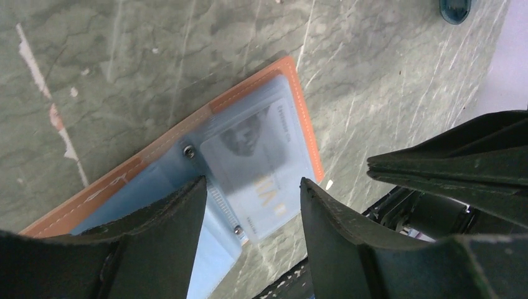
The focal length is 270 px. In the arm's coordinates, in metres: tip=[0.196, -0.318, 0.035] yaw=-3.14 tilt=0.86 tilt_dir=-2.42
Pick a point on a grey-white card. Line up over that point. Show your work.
Grey-white card: pixel (255, 164)
Spot straight below the gripper: (243, 177)
Error right in the picture: about 0.008 m
Error up in the picture: about 0.006 m
Picture right, in the arm's axes = (cos(yaw), sin(yaw)) = (cos(-3.14), sin(-3.14)) = (-1.000, -0.002)
Picture up, in the arm's axes = (-sin(yaw), cos(yaw)) = (0.002, -1.000)
Move = error right * picture right + error up * picture up = 0.008 * (-1.000, -0.002) + 0.006 * (0.002, -1.000) = (-0.008, -0.006) m
Target = tip + move = (0.196, -0.318) + (-0.008, -0.006) = (0.188, -0.324) m
Distance to move = sqrt((-0.008)^2 + (-0.006)^2) = 0.010 m
Lined up to begin with (within 0.02 m)? 0.010 < 0.02, so yes
